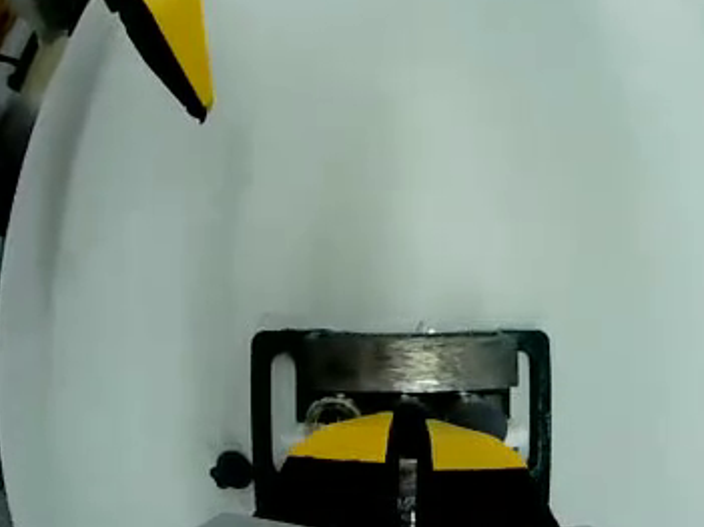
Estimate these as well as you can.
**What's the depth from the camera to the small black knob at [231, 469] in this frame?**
6.1 in.

